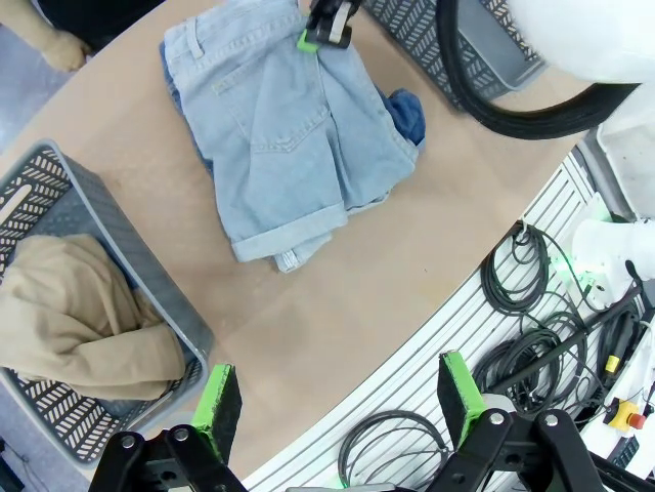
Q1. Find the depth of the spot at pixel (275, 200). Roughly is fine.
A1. 15 inches

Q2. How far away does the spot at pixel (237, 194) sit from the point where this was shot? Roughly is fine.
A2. 15 inches

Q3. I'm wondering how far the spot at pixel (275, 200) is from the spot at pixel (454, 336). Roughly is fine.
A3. 18 inches

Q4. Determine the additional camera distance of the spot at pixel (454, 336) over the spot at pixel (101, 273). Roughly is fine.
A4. 12 inches

